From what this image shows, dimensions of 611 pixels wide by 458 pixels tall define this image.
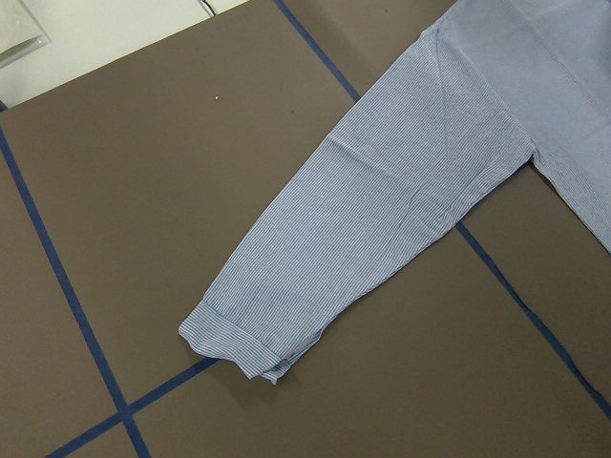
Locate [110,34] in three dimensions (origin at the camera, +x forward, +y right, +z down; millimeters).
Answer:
(704, -311, -313)

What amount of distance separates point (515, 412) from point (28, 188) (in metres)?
0.579

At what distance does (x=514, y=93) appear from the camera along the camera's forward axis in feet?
1.859

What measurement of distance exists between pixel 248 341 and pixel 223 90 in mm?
318

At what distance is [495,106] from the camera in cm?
55.9

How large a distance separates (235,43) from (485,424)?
0.539 metres

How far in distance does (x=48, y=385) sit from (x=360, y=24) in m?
0.572

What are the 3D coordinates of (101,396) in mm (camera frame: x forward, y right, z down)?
(435, -200, 162)

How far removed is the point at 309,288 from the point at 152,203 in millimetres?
206

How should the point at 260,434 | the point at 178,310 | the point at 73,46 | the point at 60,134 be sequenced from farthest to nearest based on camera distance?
the point at 73,46 > the point at 60,134 > the point at 178,310 > the point at 260,434

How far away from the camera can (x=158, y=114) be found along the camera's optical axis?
55.1 cm

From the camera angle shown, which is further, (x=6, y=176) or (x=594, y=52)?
(x=594, y=52)

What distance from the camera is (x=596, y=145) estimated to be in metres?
0.541

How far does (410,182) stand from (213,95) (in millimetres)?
268

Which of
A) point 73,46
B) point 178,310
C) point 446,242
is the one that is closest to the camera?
point 178,310

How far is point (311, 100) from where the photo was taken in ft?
1.843

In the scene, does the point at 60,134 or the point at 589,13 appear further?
the point at 589,13

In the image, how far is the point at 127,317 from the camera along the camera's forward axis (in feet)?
1.517

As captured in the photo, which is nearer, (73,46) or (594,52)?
(594,52)

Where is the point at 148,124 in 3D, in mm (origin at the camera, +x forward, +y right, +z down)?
(545, -193, -132)

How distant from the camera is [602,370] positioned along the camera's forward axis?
0.449 meters

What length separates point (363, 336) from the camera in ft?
1.509

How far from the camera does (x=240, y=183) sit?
1.702ft
